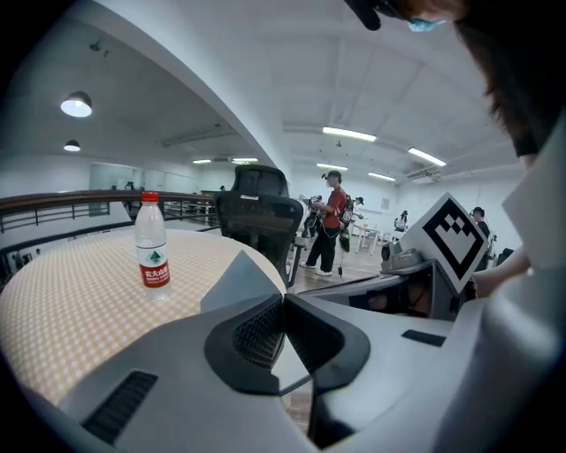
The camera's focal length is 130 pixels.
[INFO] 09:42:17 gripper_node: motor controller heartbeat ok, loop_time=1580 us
Question: Camera distance of the spot at pixel (x=245, y=171) (m)?
Answer: 0.63

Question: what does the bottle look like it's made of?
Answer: Clear plastic

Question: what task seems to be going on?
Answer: Probably picking up the bottle

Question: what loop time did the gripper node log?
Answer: 1580 us

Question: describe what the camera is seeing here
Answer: A wrist-style fisheye view of a gripper by a round table with a checkered cloth and a red-capped bottle, with an office chair and people in a bright room behind.

